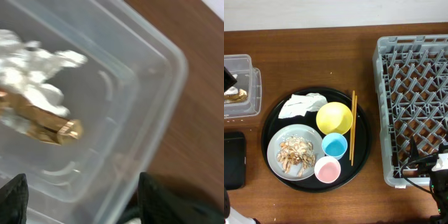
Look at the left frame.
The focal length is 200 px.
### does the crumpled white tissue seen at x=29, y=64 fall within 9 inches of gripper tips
Yes

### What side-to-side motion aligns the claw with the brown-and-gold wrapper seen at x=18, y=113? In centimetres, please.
6.8 centimetres left

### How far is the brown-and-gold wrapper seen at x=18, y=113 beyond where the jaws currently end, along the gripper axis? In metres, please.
0.118 metres

